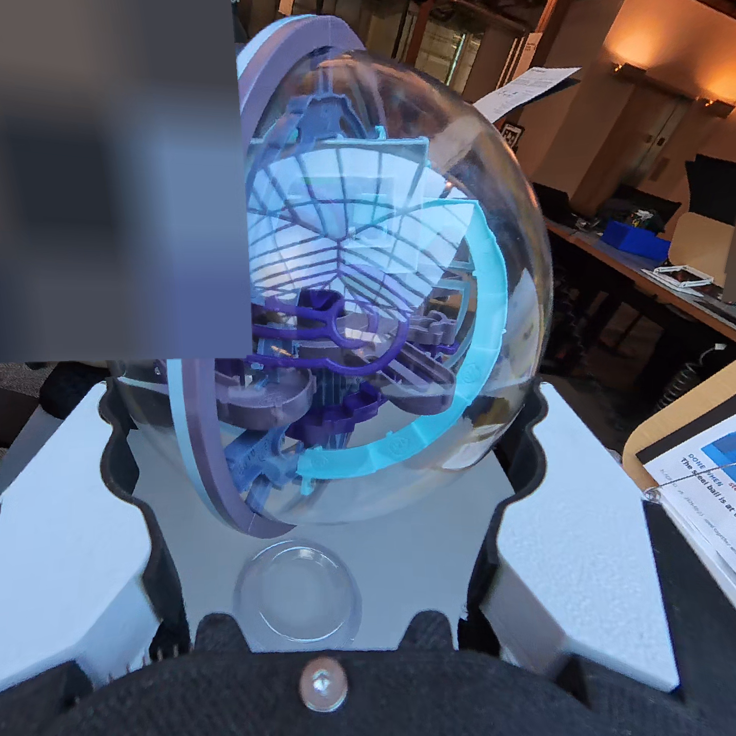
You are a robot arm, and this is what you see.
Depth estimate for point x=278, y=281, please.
Depth: 96 mm.

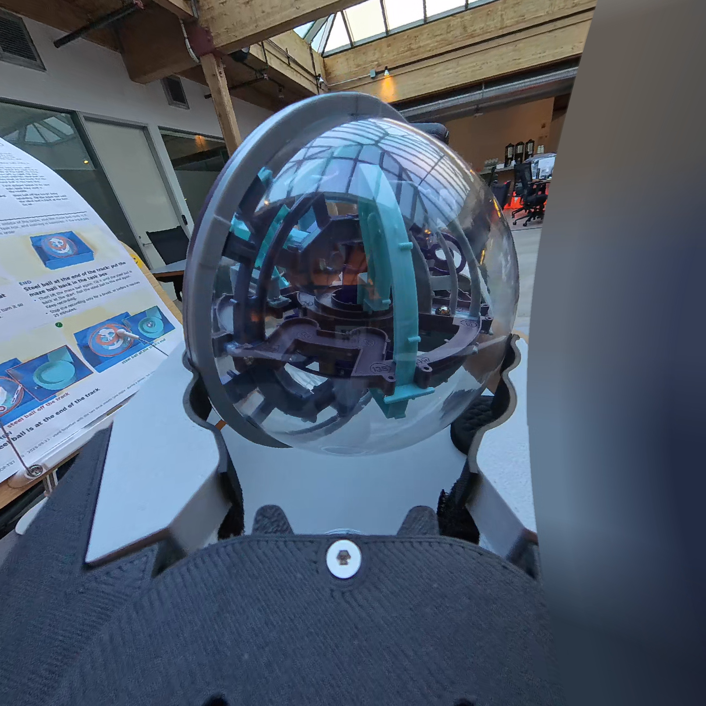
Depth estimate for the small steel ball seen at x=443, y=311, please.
Depth: 108 mm.

